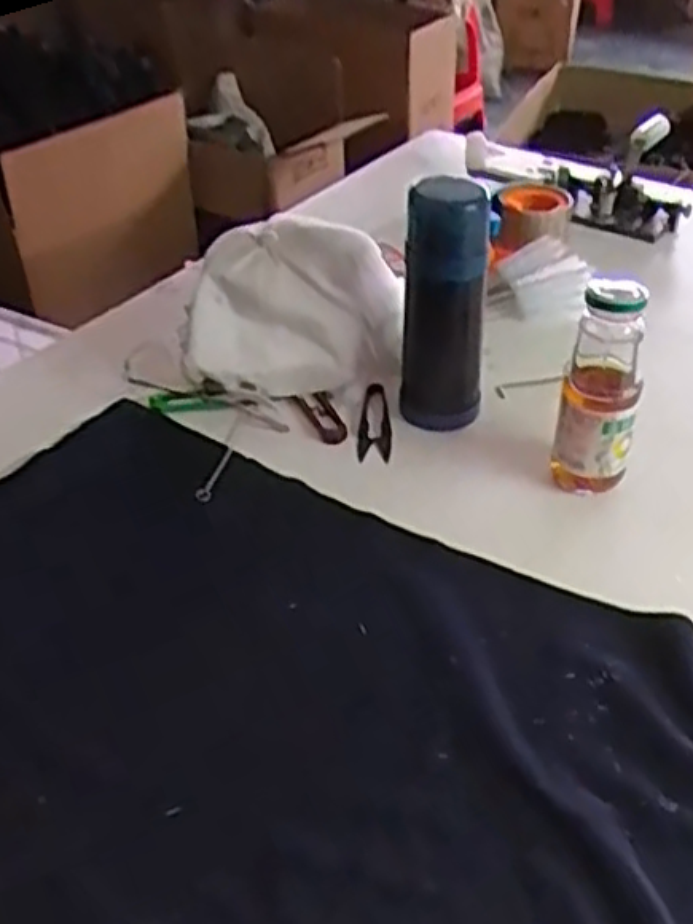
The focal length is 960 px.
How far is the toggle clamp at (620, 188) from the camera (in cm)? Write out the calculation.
Endpoints: (556, 181), (672, 124)
Actual size ≈ 15.2 cm
Size in pixels = √((672 − 556)² + (181 − 124)²) = 129 px
Depth = focal length × actual size ÷ size in pixels = 960 × 15.2 ÷ 129 = 113.1 cm
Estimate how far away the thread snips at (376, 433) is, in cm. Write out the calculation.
Endpoints: (367, 386), (363, 462)
Actual size ≈ 6.3 cm
Size in pixels = √((367 − 363)² + (462 − 386)²) = 76 px
Depth = focal length × actual size ÷ size in pixels = 960 × 6.3 ÷ 76 = 79.6 cm
